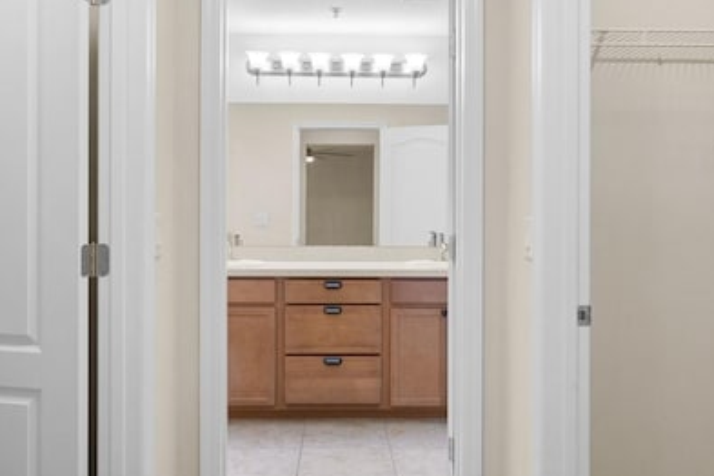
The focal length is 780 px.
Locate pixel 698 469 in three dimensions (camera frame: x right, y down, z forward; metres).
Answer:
(1.13, 0.76, 2.62)

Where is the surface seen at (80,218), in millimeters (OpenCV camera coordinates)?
(-684, -47, 1929)

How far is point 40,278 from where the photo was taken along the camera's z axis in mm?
1934

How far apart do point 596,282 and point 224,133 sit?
131 cm

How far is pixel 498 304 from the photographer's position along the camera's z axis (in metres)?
2.56

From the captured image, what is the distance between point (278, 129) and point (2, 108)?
2703 millimetres

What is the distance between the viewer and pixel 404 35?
4500mm

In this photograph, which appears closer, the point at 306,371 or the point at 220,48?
the point at 220,48

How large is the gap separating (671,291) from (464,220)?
726mm

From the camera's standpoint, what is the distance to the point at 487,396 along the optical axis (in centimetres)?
257

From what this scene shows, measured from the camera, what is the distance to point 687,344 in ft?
8.54

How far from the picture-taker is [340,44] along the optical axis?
4481 mm

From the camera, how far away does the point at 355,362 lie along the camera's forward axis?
4269 millimetres

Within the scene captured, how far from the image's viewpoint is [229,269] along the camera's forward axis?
424 cm

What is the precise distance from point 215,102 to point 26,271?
0.84 m

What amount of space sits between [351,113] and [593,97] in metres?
2.18

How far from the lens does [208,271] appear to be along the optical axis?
250 cm

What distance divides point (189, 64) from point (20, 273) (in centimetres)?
89

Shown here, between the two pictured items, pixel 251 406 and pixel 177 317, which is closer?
pixel 177 317

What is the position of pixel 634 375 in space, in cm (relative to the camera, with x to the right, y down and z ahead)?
(91, 45, 260)

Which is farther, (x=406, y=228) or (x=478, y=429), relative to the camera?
(x=406, y=228)
